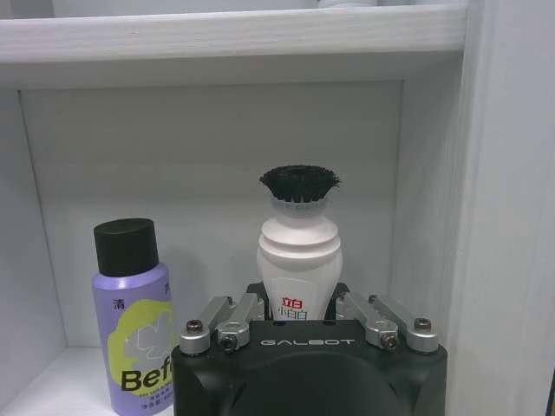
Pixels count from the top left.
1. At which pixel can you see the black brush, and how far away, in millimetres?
x=300, y=184, 159 millimeters
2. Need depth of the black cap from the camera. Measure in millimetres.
approximately 195 millimeters
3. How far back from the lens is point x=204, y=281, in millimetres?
approximately 267 millimeters
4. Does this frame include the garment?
no
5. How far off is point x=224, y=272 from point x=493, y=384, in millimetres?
approximately 183 millimeters
